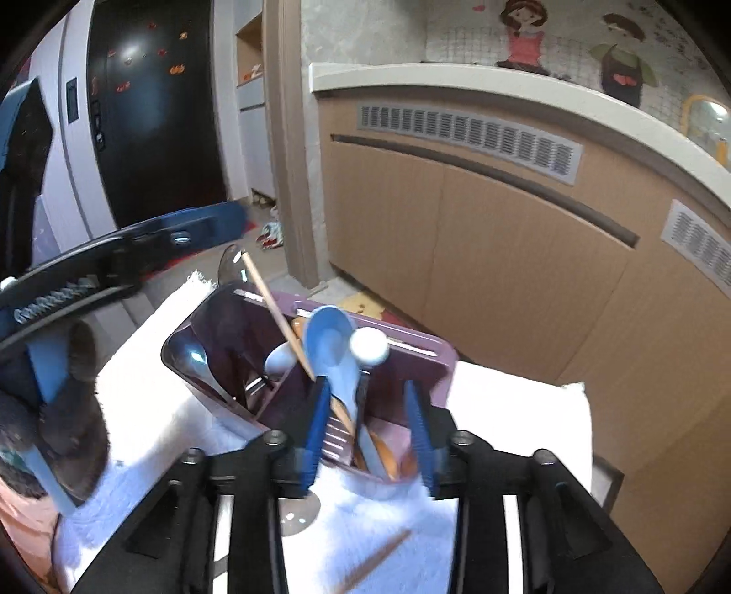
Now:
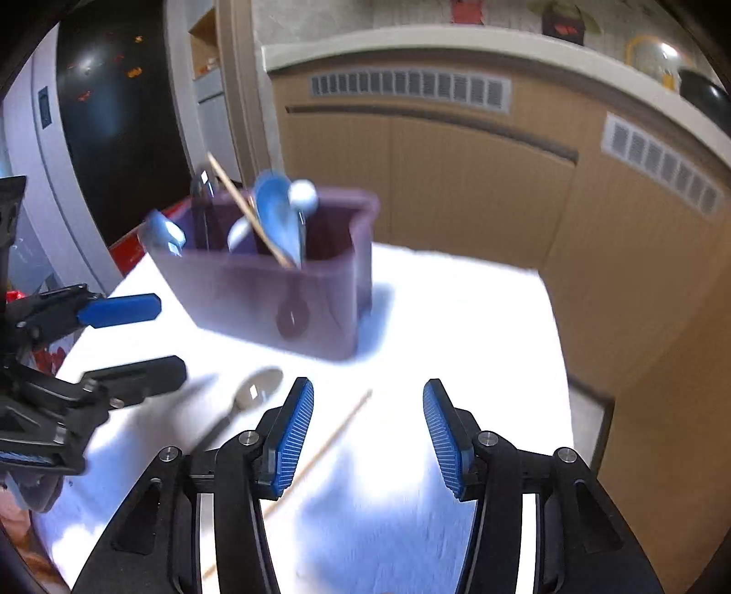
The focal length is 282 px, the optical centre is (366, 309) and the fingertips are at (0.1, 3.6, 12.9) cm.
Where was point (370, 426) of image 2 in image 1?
[402, 567]
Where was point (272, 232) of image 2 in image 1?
[322, 374]
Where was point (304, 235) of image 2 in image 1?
[365, 389]
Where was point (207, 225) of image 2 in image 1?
[240, 327]
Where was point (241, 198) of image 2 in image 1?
[284, 315]
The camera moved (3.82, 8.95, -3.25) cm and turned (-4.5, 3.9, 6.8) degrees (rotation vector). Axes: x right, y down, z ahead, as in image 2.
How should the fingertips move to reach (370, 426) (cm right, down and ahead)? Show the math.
Same point in image 1: (402, 567)
Lens distortion: too large to triangulate
Depth ≈ 19.8 cm
Right of the camera ≈ 0.3 cm
Down from the camera ≈ 8.7 cm
Offset = (right, down, depth) − fingertips = (0.3, 8.7, 19.8) − (0.1, 3.6, 12.9) = (0.2, 5.1, 6.9) cm
Would closing now pinch that exact spot? no
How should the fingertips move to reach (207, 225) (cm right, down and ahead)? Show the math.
Same point in image 1: (240, 327)
Lens distortion: too large to triangulate
Depth ≈ 23.2 cm
Right of the camera ≈ -15.3 cm
Down from the camera ≈ -8.1 cm
Offset = (right, down, depth) − fingertips = (-15.3, -8.1, 23.2) − (0.1, 3.6, 12.9) = (-15.4, -11.7, 10.3) cm
Would closing now pinch that exact spot? no
